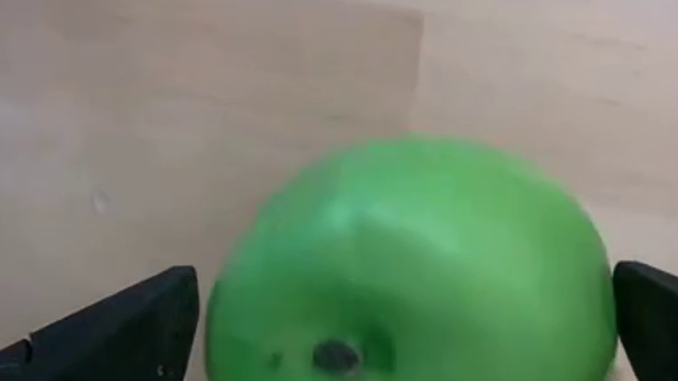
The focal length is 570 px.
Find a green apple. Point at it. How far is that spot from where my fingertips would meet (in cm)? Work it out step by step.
Where the fingertips would meet: at (420, 293), depth: about 10.9 cm
Green apple: at (413, 331), depth: about 8.5 cm
Forward = object depth - fingertip depth = 8.5 - 10.9 = -2.4 cm
Right of the fingertips: about -0.3 cm
Down from the fingertips: about 0.2 cm
Straight-line distance = sqrt(forward^2 + right^2 + down^2) = sqrt((-2.4)^2 + (-0.3)^2 + 0.2^2) = 2.4 cm
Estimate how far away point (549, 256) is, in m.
0.094
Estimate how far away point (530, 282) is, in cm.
8.9
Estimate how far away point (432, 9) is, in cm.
15.9
